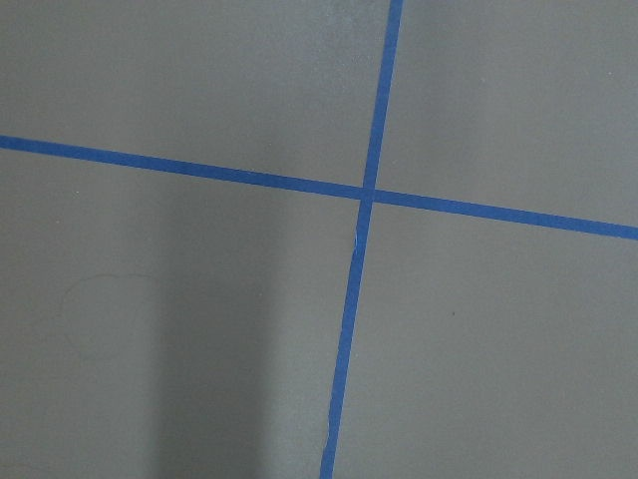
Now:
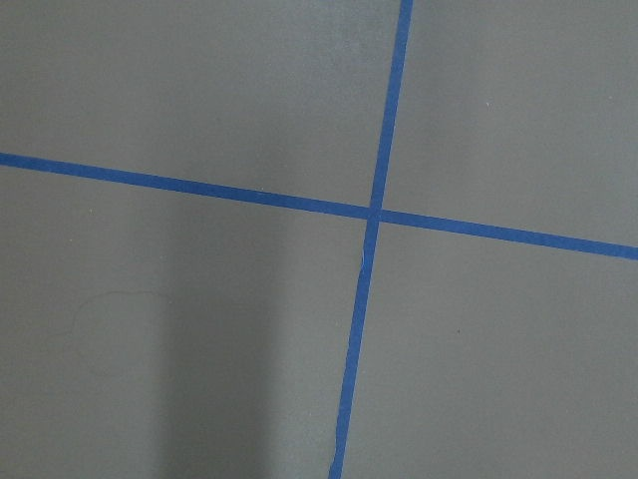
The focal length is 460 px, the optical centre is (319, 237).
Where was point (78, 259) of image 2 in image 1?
[65, 242]
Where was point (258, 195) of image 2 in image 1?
[249, 175]
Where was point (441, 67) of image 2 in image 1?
[435, 42]
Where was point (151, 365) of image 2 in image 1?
[140, 349]
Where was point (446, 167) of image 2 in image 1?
[440, 145]
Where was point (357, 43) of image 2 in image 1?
[349, 18]
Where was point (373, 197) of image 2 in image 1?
[366, 176]
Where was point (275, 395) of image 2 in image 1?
[267, 379]
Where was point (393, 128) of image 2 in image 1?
[386, 105]
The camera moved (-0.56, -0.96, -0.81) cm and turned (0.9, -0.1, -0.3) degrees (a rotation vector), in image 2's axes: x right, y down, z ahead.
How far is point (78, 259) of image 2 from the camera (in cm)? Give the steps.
Same point in image 1: (65, 242)
Lens distortion: small
With the camera's turn undone = (65, 242) rotated by (-0.9, 0.1, 0.3) degrees = (66, 248)
Parallax in x = 66 − 78 = -12 px
Pixels from centre = 66 − 319 = -253 px
Depth = (focal length × move right − pixels from centre × move ahead) ÷ parallax = (460 × (-0.56) − (-253) × (-0.81)) ÷ (-12) = (-257.6 − 204.93) ÷ (-12) = -462.53 ÷ (-12) = 38.5 cm
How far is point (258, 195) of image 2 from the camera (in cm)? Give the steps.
Same point in image 1: (249, 175)
Lens distortion: small
With the camera's turn undone = (249, 175) rotated by (-0.9, 0.1, 0.3) degrees = (250, 182)
Parallax in y = 182 − 195 = -13 px
Pixels from centre = 182 − 237 = -55 px
Depth = (focal length × move down − pixels from centre × move ahead) ÷ parallax = (460 × (-0.96) − (-55) × (-0.81)) ÷ (-13) = (-441.6 − 44.55) ÷ (-13) = -486.15 ÷ (-13) = 37.4 cm
